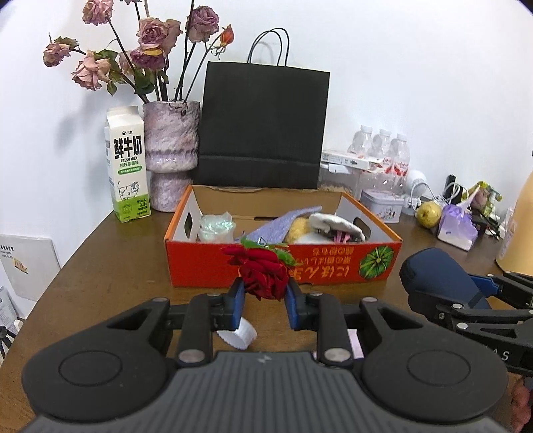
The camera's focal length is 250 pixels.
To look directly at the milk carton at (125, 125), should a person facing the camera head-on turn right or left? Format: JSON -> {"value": "right"}
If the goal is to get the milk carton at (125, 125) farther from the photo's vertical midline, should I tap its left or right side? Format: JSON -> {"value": "right"}
